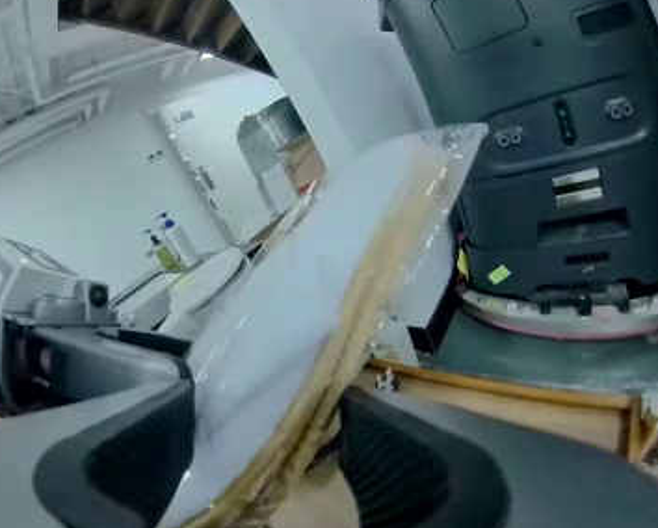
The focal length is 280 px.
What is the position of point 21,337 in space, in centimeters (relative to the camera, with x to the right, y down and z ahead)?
(-17.3, 4.5, 10.0)

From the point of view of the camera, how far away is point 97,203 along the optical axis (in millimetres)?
2250

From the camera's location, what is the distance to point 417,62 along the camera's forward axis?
564 millimetres

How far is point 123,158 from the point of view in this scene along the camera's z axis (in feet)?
7.962

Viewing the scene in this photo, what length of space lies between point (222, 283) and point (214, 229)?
3091 mm

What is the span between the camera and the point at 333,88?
23.21 inches

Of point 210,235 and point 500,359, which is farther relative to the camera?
point 210,235

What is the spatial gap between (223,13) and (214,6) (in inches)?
6.50

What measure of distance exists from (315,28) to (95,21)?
1997mm

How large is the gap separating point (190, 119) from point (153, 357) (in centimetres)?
371.4

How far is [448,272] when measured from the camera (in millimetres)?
964

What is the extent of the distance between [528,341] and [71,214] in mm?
3458

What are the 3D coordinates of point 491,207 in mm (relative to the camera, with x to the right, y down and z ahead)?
(385, -129, 632)

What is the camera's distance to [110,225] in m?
2.343

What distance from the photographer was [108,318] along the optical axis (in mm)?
173

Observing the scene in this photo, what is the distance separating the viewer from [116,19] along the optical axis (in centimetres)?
123.4

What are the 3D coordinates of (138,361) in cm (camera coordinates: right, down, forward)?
(-8.1, 4.4, 10.2)

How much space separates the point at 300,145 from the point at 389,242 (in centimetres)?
131.2

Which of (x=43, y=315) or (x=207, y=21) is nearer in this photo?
(x=43, y=315)

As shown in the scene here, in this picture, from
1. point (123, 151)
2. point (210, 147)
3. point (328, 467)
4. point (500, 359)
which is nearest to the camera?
point (328, 467)

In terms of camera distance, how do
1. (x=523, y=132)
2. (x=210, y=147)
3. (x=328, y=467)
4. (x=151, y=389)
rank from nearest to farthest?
(x=151, y=389) → (x=328, y=467) → (x=523, y=132) → (x=210, y=147)

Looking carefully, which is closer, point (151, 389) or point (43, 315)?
point (151, 389)

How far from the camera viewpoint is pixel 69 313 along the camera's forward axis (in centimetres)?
13.8
